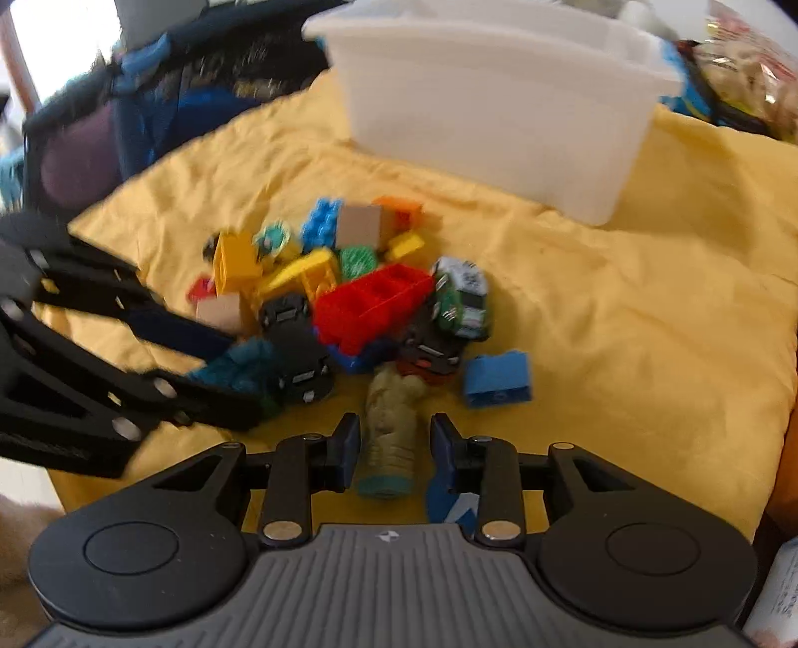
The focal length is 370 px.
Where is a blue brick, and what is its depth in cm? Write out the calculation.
Location: (497, 379)
Endpoints: (462, 385), (531, 374)
Size in pixels = sqrt((531 - 462)^2 + (385 - 374)^2) = 70 px
Real size: about 3.2 cm
Depth = focal length * real size / size in pixels = 370 * 3.2 / 70 = 16.9 cm
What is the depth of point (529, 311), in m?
0.197
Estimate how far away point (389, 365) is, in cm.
16.6
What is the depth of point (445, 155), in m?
0.265
